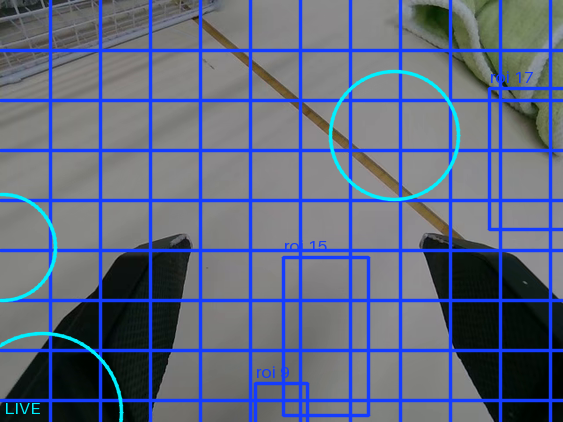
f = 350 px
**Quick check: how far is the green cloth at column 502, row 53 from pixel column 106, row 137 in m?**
The distance is about 0.319 meters.

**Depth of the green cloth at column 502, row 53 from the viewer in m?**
Maybe 0.286 meters.

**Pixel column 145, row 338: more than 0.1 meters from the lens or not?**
no

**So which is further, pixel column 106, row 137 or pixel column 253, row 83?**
The more distant is pixel column 253, row 83.

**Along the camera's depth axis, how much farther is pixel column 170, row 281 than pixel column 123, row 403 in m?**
It's 0.022 meters farther away.

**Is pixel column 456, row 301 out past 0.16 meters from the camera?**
no

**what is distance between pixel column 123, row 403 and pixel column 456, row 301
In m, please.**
Straight line: 0.075 meters.

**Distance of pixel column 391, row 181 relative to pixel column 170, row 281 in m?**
That's roughly 0.189 meters.

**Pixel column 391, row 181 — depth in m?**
It's roughly 0.238 meters from the lens.

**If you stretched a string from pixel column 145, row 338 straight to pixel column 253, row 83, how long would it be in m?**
About 0.239 meters apart.

